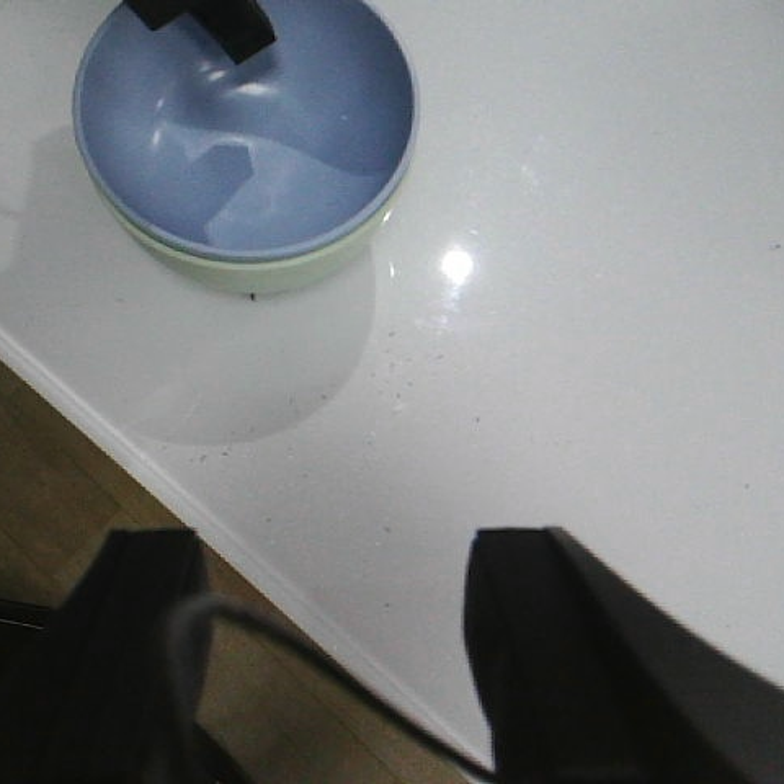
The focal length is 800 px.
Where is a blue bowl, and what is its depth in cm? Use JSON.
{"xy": [252, 162], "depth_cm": 37.2}
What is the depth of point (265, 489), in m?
0.324
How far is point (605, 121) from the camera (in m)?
0.403
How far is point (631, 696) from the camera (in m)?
0.078
